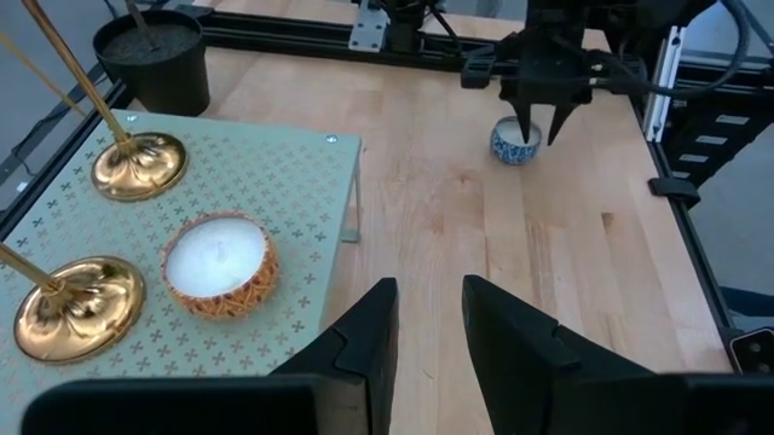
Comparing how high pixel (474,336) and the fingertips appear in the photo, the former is lower.
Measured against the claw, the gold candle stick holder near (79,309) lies left.
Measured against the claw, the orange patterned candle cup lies left.
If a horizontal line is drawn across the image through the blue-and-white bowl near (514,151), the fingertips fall below it.
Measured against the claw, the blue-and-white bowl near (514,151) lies right.
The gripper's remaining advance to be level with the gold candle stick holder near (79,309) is 8.9 cm.
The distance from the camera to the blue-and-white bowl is 48.1 cm.
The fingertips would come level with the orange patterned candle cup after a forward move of 10.1 cm.
